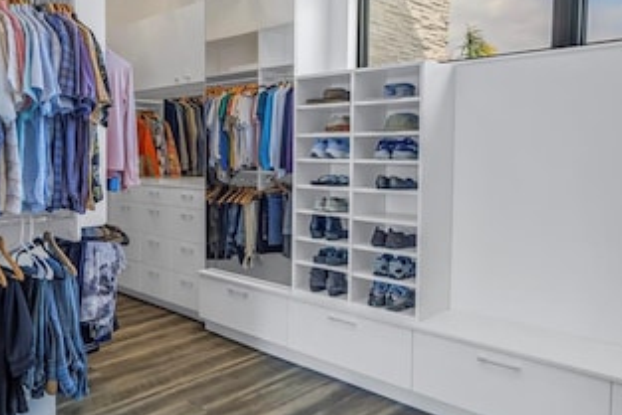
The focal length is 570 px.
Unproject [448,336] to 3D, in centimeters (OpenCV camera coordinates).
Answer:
(61, 60, 290)

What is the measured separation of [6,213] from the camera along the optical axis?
194cm

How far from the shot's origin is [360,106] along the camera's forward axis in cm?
326

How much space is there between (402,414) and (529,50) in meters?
1.92

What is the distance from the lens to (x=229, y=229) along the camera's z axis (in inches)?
152

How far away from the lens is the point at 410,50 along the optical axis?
3584 millimetres

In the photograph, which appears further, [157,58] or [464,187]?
[157,58]

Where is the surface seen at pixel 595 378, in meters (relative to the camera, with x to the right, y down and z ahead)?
(1.07, 0.66, 2.56)

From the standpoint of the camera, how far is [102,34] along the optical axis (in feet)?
8.10

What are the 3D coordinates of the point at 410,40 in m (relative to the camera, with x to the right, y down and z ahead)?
(0.56, -1.00, 3.58)

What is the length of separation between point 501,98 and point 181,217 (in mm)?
2299

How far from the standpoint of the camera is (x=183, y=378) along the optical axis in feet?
10.5

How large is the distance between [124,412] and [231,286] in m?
1.23

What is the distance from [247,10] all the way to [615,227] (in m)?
2.36

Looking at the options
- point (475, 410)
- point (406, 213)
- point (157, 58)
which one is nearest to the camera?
point (475, 410)

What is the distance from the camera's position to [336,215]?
132 inches

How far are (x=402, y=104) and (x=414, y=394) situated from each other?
1515 mm

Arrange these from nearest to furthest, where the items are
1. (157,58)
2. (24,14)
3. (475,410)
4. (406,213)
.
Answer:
(24,14) → (475,410) → (406,213) → (157,58)

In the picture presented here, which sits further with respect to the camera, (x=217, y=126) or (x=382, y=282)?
(x=217, y=126)

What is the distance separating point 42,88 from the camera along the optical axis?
189 centimetres

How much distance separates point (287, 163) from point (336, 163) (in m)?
0.32

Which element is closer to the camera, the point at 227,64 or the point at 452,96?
the point at 452,96

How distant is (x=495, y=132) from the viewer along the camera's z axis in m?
3.18
